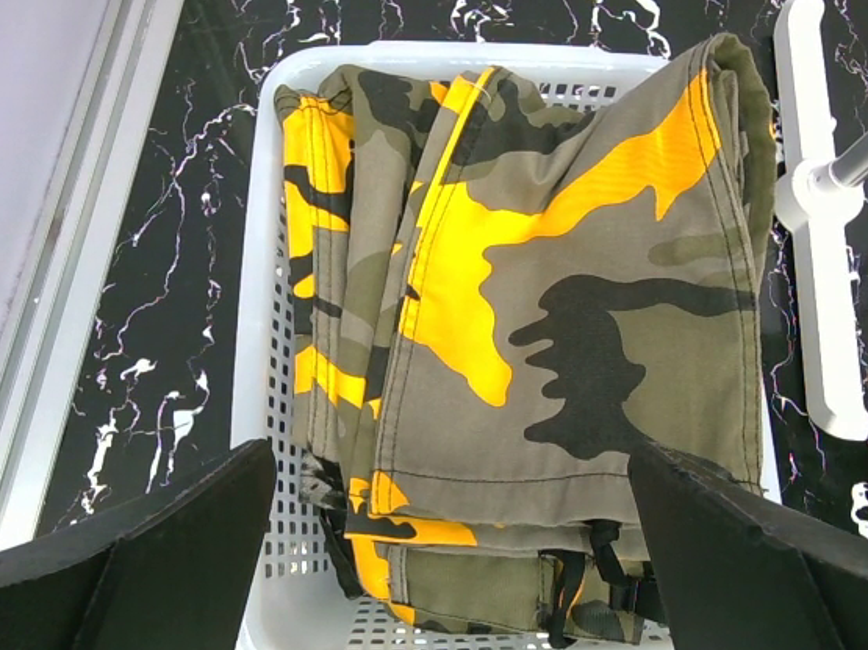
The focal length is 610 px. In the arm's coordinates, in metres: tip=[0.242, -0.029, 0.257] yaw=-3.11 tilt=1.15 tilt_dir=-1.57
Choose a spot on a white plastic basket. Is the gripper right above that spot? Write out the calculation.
White plastic basket: at (318, 644)
Spot straight below the gripper: (437, 504)
Offset right in the image ≈ -0.053 m
Offset up in the image ≈ -0.064 m
Image right, in the arm's axes = (cos(yaw), sin(yaw)) = (cos(-3.11), sin(-3.11)) = (-1.000, -0.032)
Image up, in the arm's axes = (-sin(yaw), cos(yaw)) = (0.032, -1.000)
Move = offset right × image right + offset up × image up = -0.053 × (-1.000, -0.032) + (-0.064) × (0.032, -1.000) = (0.051, 0.066) m
New position = tip + move = (0.242, -0.029) + (0.051, 0.066) = (0.293, 0.037) m
Distance to move = √(0.051² + 0.066²) = 0.083 m
Lined up (within 0.02 m)? 0.083 ≥ 0.02, so no
